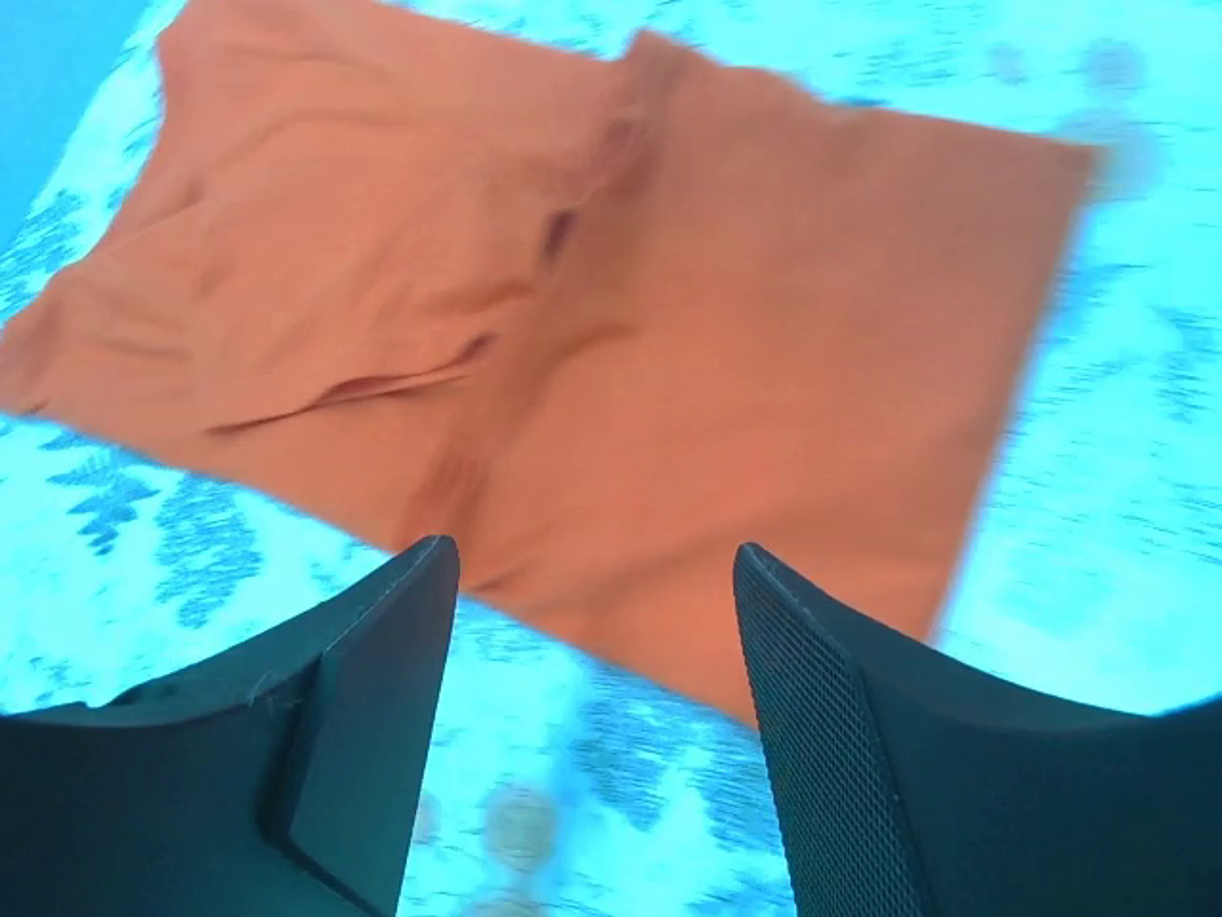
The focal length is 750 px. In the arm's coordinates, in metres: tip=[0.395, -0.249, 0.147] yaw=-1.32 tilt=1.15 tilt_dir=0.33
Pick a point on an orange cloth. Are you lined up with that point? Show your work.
Orange cloth: pixel (652, 310)
Spot straight below the gripper: (652, 607)
Offset right in the picture ≈ 0.002 m
Offset up in the picture ≈ 0.116 m
Picture right, in the arm's axes = (cos(yaw), sin(yaw)) = (cos(-1.32), sin(-1.32)) = (0.248, -0.969)
Picture up, in the arm's axes = (-sin(yaw), cos(yaw)) = (0.969, 0.248)
Move = offset right × picture right + offset up × picture up = 0.002 × (0.248, -0.969) + 0.116 × (0.969, 0.248) = (0.113, 0.027) m
Goal = tip + move = (0.395, -0.249) + (0.113, 0.027) = (0.508, -0.222) m
Length of the move = √(0.113² + 0.027²) = 0.116 m
Lined up (within 0.02 m)? 0.116 ≥ 0.02, so no
